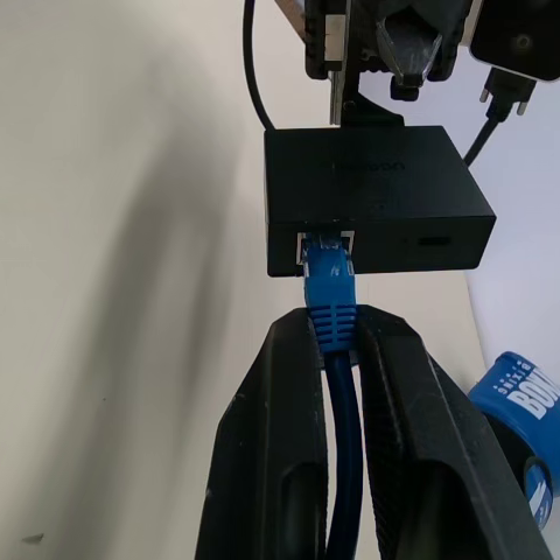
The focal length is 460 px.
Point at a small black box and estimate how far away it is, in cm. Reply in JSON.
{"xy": [394, 186], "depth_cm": 12.7}
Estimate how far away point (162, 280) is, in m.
0.211
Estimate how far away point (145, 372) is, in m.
0.181
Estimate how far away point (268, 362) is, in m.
0.078
